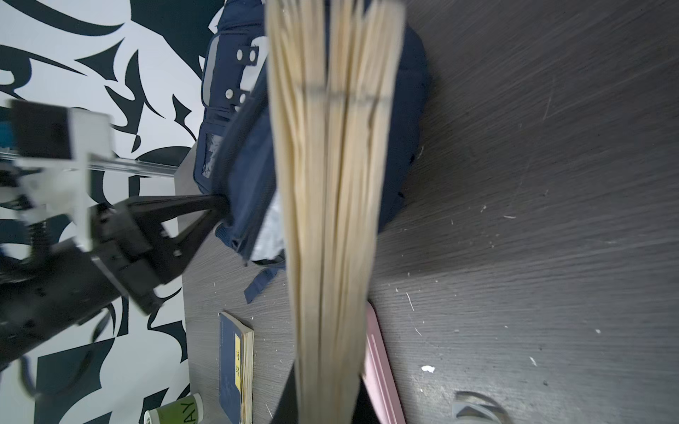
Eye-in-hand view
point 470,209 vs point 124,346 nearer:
Point 470,209
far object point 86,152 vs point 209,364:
Point 209,364
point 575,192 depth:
15.9 cm
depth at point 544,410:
16.8 cm
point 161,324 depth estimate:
72.2 cm
